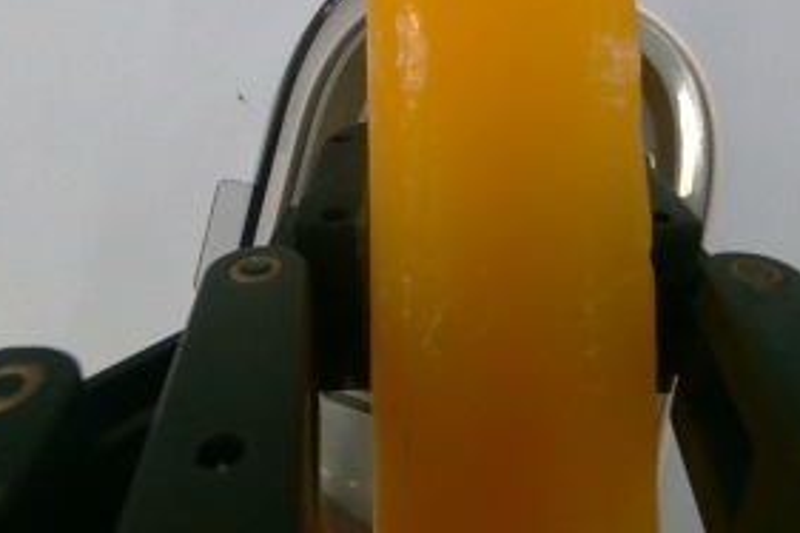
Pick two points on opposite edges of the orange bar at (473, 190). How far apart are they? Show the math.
Physical span ≈ 3.4 cm
Opposite edges: (370, 192), (643, 189)
Apparent span = √((643 − 370)² + (192 − 189)²) = 273 px
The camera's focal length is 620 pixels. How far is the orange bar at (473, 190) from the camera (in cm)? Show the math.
Depth = focal length × physical span / apparent span = 620 × 3.4 / 273 = 7.7 cm
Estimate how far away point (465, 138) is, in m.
0.074
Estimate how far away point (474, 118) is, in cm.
7.5
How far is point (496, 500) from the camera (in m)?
0.072
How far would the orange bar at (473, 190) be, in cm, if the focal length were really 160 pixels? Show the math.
Depth = focal length × physical span / apparent span = 160 × 3.4 / 273 = 2.0 cm
